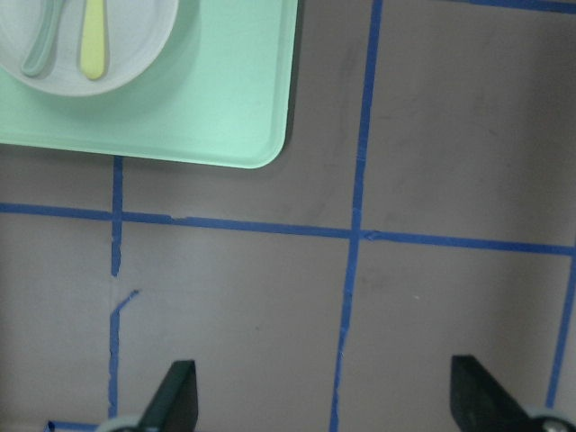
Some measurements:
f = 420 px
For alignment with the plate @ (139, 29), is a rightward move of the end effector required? No.
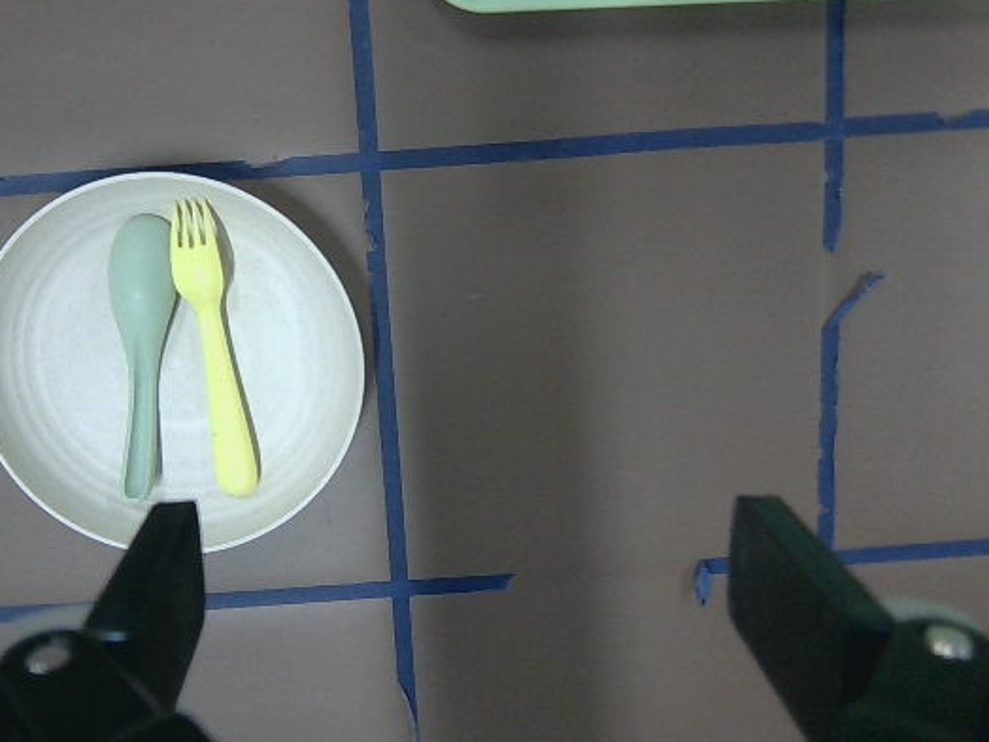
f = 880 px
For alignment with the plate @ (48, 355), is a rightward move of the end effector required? No.
